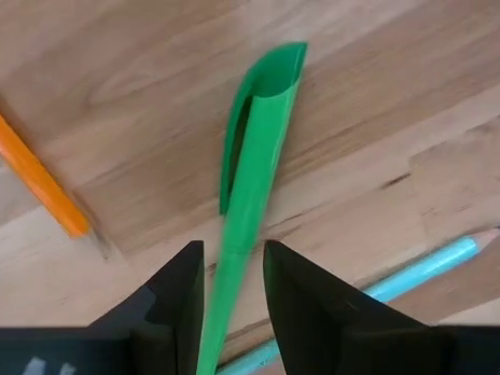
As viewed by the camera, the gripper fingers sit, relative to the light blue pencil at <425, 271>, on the left.
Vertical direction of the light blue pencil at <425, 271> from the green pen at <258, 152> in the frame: down
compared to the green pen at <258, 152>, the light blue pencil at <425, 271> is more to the right in this shot.
